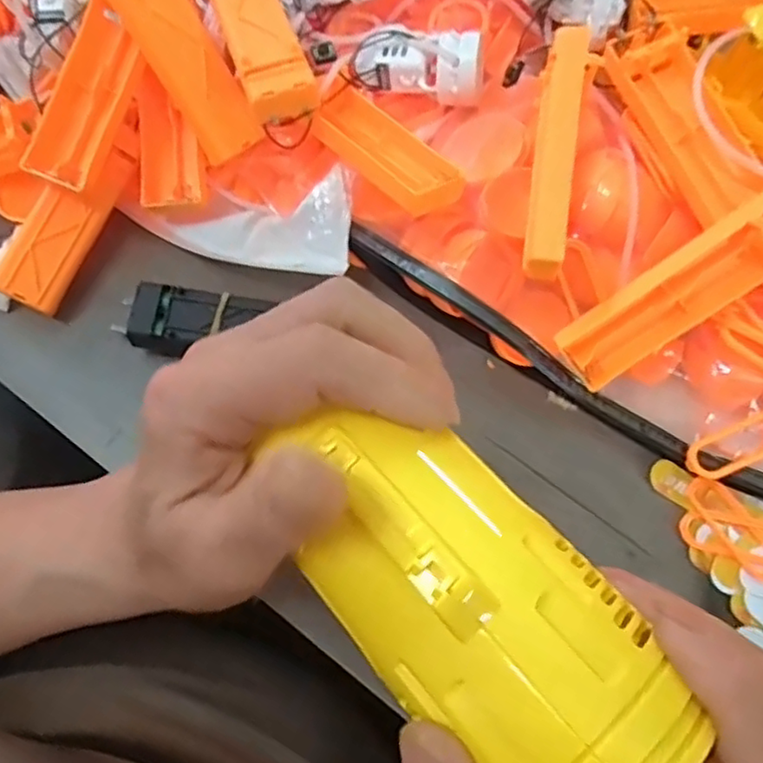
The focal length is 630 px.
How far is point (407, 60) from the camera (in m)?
0.319
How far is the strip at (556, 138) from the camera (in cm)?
29.2
